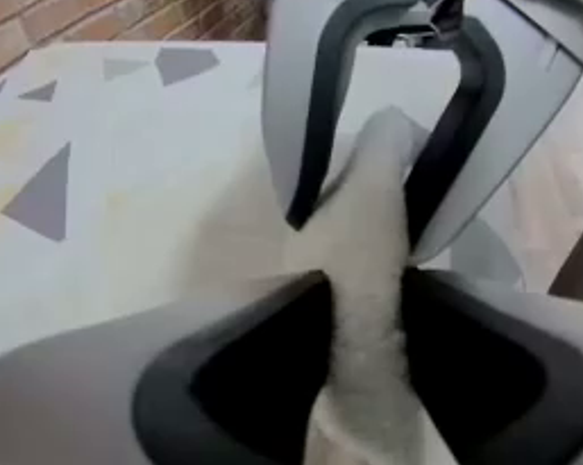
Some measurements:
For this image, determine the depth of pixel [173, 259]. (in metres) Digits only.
0.187
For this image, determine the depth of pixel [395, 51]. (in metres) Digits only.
0.269
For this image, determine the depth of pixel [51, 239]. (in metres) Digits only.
0.205
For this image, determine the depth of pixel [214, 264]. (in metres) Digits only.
0.182
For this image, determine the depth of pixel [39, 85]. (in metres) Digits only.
0.340
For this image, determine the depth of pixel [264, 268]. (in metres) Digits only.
0.176
